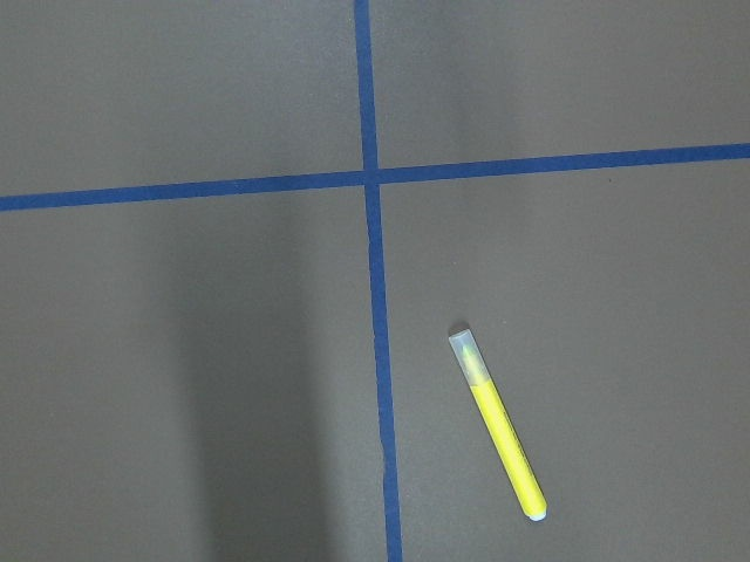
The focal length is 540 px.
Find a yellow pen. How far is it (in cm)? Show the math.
Location: (496, 418)
Edge pixels: (459, 333), (540, 519)
Size in the image = √((540 - 459)² + (519 - 333)²) = 203 px
True size ≈ 13.8 cm
Depth = focal length · true size / size in the image = 540 · 13.8 / 203 = 36.7 cm
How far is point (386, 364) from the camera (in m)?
0.37
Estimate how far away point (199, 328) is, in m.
0.37
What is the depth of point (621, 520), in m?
0.37
